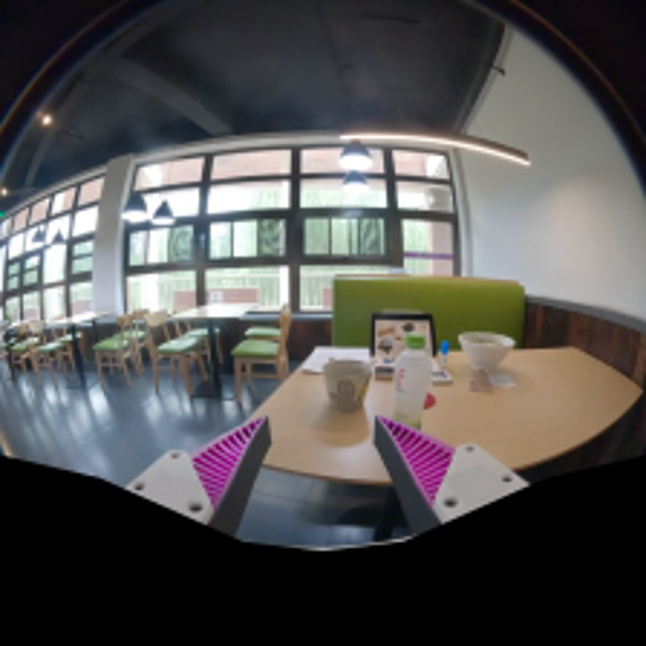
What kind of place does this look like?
It looks like a casual restaurant or café with tables and chairs by large windows.

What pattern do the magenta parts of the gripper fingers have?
Rows of parallel ribs

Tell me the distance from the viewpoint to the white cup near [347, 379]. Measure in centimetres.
about 47 centimeters

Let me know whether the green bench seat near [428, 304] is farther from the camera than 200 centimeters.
no

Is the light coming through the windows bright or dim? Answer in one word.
Bright

